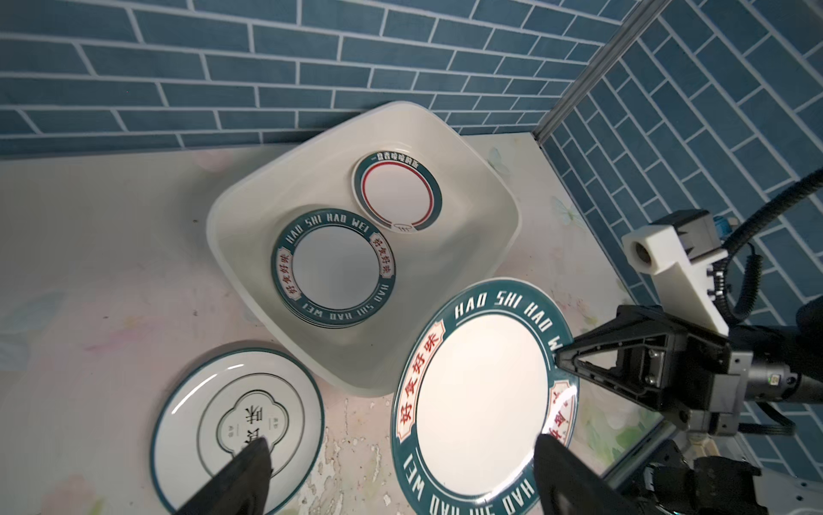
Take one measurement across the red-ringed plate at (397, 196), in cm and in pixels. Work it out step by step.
Actual span ≈ 17.3 cm
Edges: (365, 157), (429, 225)
Span in the image = √((429 - 365)² + (225 - 157)²) = 93 px
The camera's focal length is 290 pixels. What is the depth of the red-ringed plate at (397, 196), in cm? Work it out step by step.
Distance = focal length × actual span / span in the image = 290 × 17.3 / 93 = 53.9 cm
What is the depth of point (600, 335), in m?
0.246
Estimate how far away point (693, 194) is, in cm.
61.7
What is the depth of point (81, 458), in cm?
30.1
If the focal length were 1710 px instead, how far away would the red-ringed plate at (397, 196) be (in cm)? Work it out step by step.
Distance = focal length × actual span / span in the image = 1710 × 17.3 / 93 = 318.1 cm
